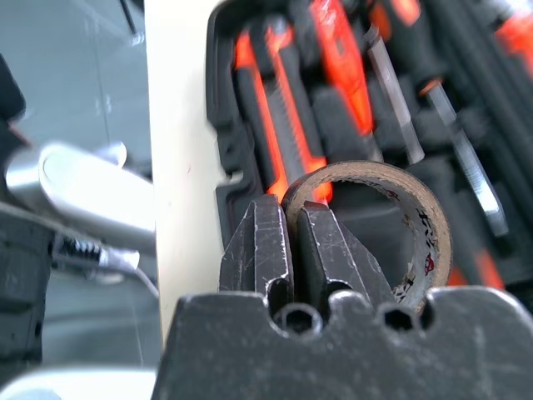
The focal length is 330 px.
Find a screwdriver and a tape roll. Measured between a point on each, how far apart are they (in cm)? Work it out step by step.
Screwdriver: at (341, 54), depth ~ 18.1 cm
Tape roll: at (428, 268), depth ~ 9.3 cm
Difference in the image plane ~ 9.7 cm
Depth difference = 18.1 - 9.3 = 8.8 cm
Total distance = sqrt(difference in the image plane**2 + depth difference**2) = sqrt(9.7**2 + 8.8**2) = 13.1 cm
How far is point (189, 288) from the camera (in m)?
0.160
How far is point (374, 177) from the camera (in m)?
0.093
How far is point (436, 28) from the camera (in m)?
0.186
